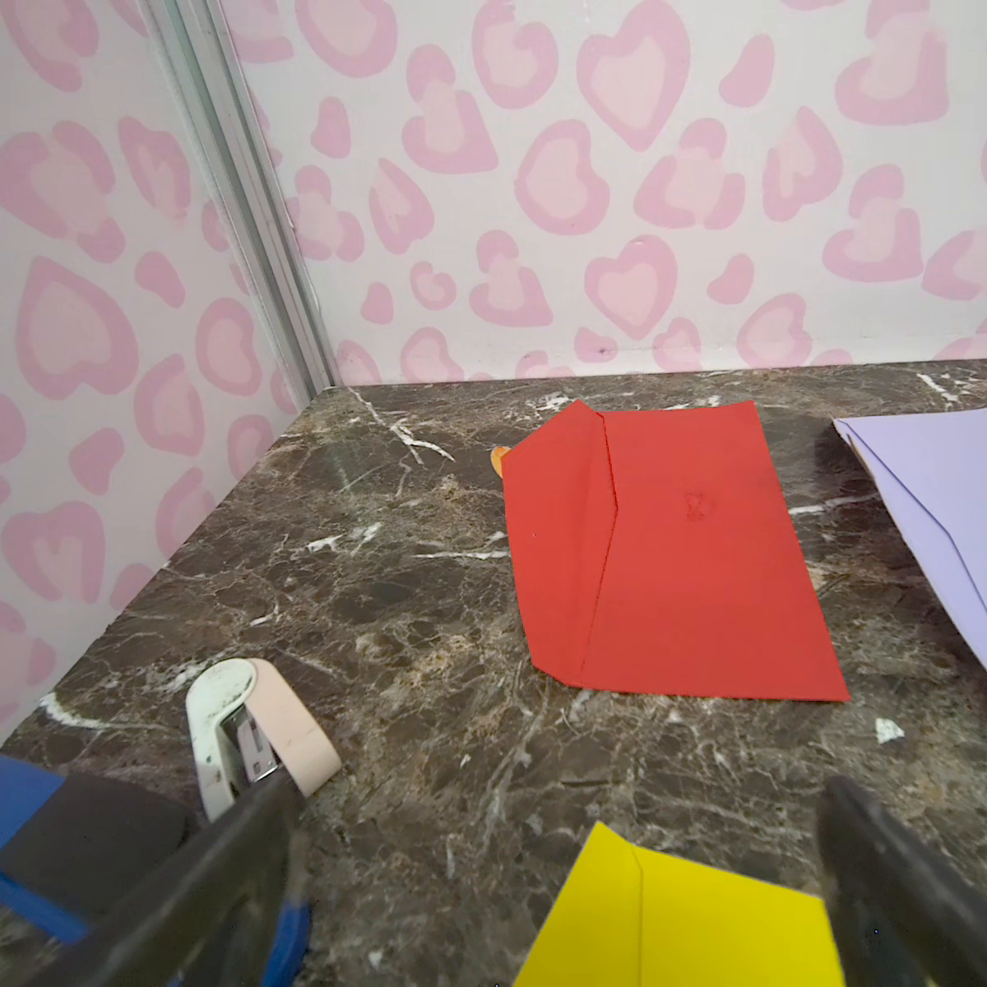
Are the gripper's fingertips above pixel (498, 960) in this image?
yes
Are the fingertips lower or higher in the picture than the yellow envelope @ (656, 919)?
higher
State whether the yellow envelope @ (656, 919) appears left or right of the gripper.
right
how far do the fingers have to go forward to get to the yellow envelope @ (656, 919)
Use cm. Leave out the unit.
3.1
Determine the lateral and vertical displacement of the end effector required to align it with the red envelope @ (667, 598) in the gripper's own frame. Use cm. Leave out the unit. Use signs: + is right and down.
5.6, 7.1
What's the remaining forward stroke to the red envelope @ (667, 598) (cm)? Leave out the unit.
14.8
